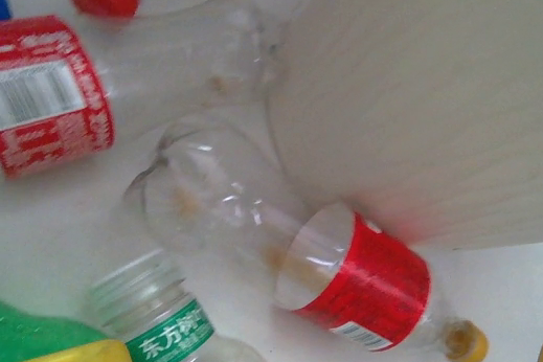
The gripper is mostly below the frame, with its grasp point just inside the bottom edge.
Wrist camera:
From the tips of the fingers, how far is it to the green bottle at pixel (23, 336)?
12.8cm
